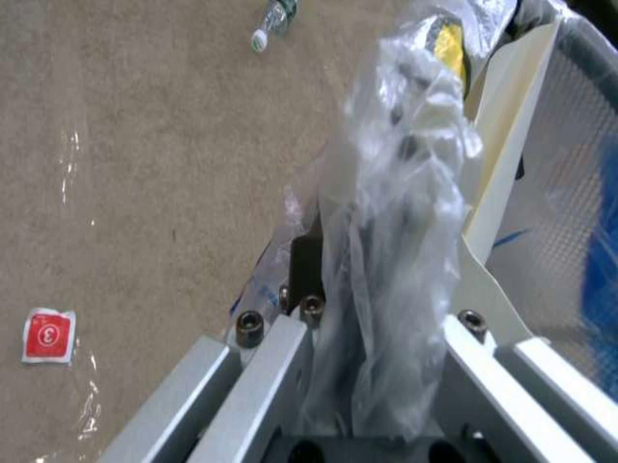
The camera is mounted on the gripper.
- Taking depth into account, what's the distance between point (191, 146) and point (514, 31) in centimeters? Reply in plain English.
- Around 52.4 centimeters.
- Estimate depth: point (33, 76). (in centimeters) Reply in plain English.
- Around 49.0 centimeters.
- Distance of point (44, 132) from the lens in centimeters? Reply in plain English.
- 46.7 centimeters from the camera.
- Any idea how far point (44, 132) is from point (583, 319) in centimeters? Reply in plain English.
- 64.4 centimeters
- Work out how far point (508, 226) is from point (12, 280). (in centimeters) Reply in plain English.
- Around 53.3 centimeters, point to point.
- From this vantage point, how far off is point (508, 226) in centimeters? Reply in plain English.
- Somewhere near 18.5 centimeters.
